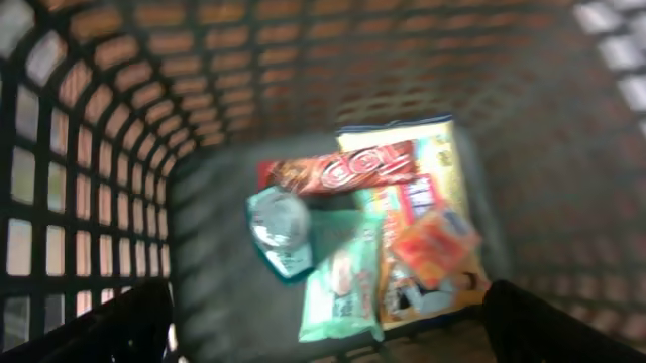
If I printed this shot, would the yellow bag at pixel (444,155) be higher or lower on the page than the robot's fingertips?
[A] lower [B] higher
B
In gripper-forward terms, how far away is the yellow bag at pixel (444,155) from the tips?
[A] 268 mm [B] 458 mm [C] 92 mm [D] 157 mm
A
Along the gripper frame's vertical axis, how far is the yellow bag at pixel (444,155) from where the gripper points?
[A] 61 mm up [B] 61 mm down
B
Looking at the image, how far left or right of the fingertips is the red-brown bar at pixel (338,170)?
14 mm right
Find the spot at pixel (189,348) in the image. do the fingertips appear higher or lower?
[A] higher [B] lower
A
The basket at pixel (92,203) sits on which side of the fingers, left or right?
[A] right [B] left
B
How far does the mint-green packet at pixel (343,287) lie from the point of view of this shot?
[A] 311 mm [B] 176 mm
A
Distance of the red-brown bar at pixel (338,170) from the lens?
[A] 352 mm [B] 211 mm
A
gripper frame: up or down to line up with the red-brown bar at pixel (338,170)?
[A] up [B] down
B
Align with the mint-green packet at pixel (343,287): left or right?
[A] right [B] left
A
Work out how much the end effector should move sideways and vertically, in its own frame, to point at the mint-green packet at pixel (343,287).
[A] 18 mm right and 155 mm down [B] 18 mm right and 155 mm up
A
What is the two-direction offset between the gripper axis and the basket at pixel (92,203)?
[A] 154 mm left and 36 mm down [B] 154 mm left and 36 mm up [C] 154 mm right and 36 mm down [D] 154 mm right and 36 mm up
A
